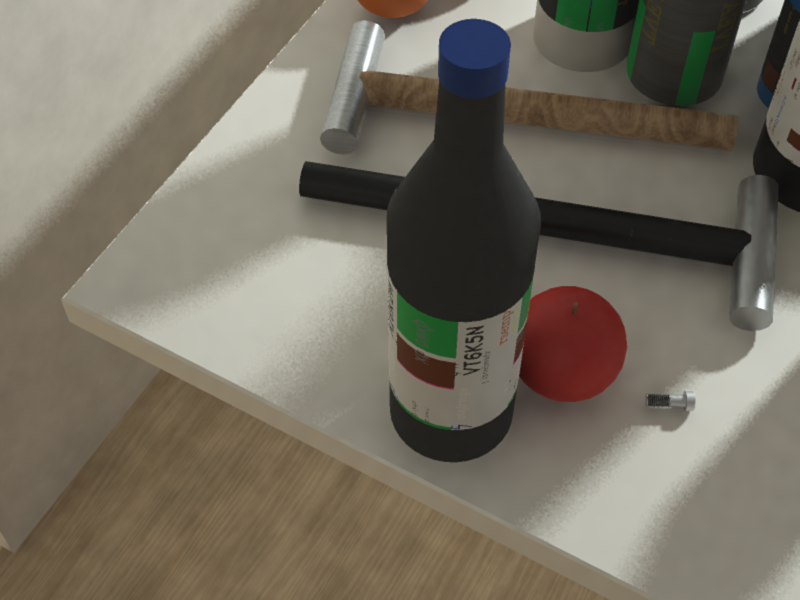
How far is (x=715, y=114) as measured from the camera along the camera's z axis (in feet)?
2.845

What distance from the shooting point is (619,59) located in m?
0.928

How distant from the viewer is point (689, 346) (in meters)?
0.786

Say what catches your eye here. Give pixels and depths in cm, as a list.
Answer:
- bottle (461, 261): 58.1 cm
- hammer (520, 105): 87.5 cm

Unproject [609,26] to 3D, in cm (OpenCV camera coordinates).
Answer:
(15.1, -19.7, 89.1)

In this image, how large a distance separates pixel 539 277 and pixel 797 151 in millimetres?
188

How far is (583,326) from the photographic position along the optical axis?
717 mm

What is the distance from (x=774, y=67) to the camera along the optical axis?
0.878 metres

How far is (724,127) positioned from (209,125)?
72.7 centimetres

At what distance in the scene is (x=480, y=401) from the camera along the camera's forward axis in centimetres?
68.4

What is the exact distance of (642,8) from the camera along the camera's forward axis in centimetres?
86.1

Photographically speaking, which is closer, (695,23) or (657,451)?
(657,451)

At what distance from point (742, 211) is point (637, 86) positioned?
0.139 m

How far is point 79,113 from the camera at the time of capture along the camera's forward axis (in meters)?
1.190

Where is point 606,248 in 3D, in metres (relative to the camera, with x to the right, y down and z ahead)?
(0.139, -0.035, 0.831)

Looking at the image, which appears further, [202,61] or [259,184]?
[202,61]

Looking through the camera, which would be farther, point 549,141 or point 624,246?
point 549,141

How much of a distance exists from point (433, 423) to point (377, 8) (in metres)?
0.370
